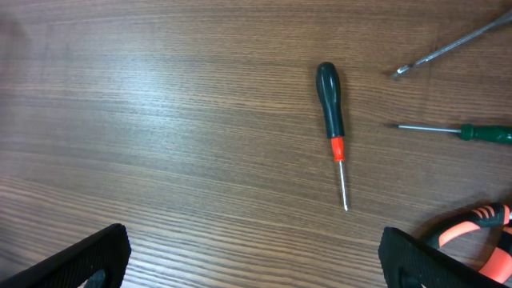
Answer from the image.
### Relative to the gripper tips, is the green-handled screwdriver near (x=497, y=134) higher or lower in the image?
higher

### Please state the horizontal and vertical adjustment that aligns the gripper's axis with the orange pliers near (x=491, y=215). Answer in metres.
right by 0.205 metres, then down by 0.078 metres

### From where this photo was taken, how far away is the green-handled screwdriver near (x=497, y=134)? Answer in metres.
0.225 metres

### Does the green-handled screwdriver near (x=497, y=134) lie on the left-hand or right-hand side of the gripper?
right

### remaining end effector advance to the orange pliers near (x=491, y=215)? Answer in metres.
0.106 metres

